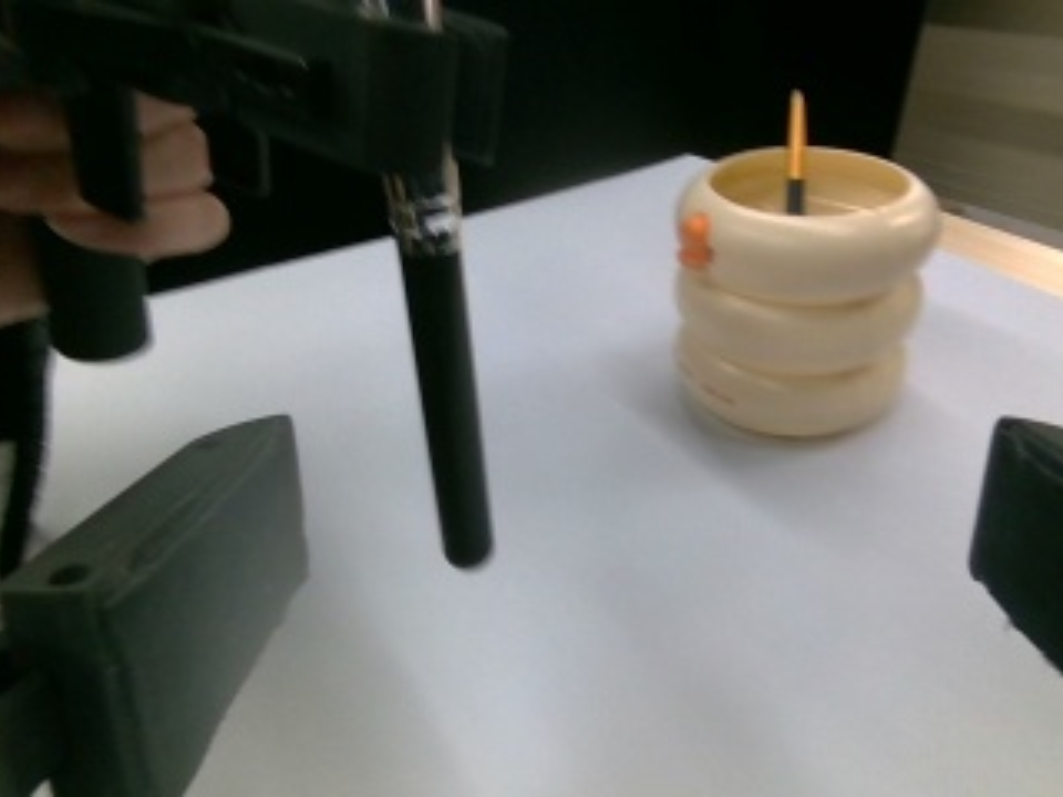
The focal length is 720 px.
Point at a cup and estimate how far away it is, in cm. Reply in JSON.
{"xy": [795, 280], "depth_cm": 26.1}
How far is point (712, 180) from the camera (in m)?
0.302
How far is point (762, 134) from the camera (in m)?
1.097
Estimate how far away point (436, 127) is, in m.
0.115
